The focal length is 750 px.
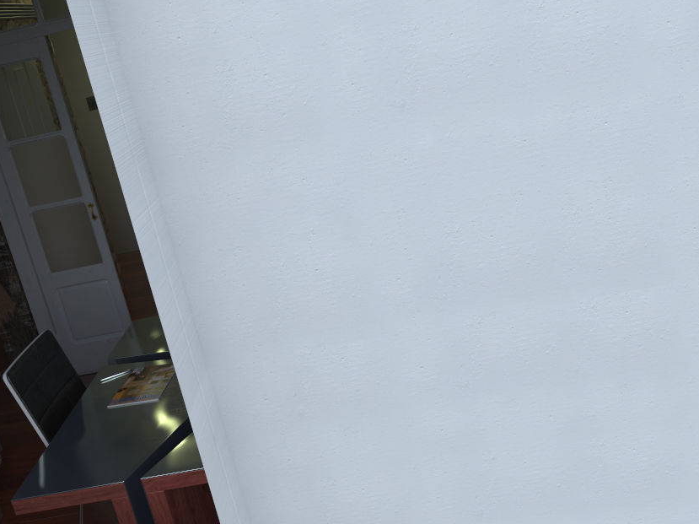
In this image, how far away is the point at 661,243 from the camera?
1.65 meters

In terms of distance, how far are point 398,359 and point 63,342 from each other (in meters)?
3.77

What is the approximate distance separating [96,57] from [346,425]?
1.00 m

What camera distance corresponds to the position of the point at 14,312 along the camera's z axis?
16.0 feet

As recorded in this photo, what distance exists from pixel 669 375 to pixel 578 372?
21 cm

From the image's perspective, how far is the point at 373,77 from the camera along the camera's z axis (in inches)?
60.3

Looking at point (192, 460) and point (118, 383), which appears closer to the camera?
point (192, 460)

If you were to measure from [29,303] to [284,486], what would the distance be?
11.7ft

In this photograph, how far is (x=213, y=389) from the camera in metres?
1.78

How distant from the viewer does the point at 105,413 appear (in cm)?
297

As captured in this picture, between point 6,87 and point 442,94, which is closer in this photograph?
point 442,94

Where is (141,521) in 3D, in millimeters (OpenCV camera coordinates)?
(-701, 866, 2563)

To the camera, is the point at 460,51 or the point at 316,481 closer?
the point at 460,51

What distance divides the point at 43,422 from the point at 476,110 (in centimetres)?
225

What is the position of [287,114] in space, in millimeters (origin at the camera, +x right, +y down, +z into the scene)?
(-132, -312, 1560)

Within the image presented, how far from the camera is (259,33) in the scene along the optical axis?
1.50 metres

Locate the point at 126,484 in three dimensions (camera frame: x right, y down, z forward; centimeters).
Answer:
(-73, 73, 250)

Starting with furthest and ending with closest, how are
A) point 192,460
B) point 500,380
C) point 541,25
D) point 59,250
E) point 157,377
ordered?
1. point 59,250
2. point 157,377
3. point 192,460
4. point 500,380
5. point 541,25

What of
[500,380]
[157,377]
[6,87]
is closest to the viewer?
[500,380]

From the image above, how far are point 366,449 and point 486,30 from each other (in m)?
1.00

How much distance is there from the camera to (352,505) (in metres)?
1.89

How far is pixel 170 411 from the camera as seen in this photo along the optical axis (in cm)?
288

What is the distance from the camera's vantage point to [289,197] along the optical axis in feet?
5.32
